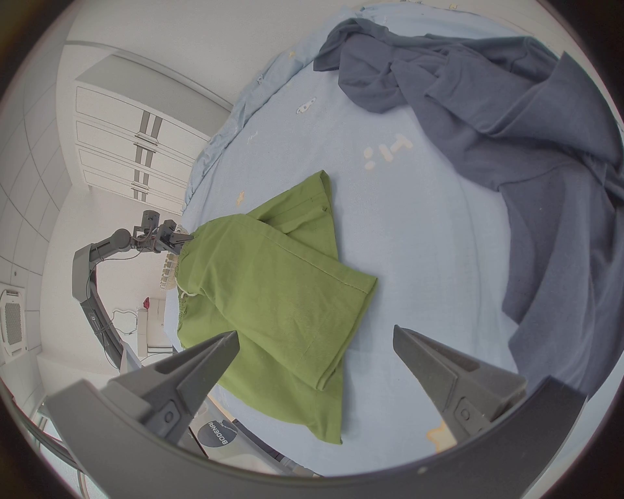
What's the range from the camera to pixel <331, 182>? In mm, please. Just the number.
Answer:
177
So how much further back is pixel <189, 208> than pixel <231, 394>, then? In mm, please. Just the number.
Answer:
769
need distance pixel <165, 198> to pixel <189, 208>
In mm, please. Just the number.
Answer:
1328
